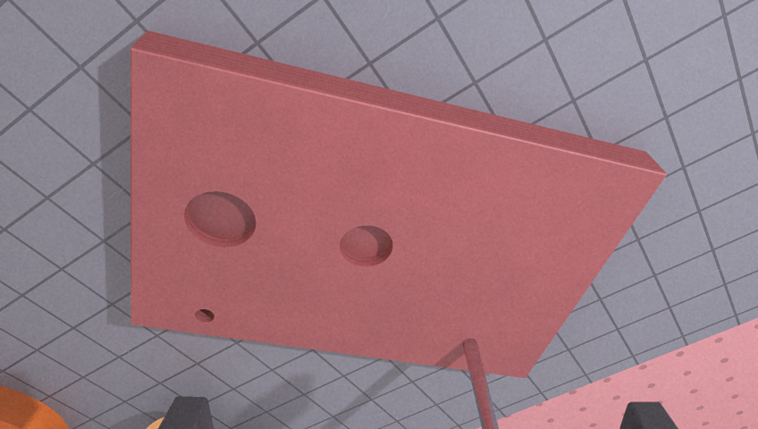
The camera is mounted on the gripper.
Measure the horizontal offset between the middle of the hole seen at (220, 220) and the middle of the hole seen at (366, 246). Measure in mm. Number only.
56
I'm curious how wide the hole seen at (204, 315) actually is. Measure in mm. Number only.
8
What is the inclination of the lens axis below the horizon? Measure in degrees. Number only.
54
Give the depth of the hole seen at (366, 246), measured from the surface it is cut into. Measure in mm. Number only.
6
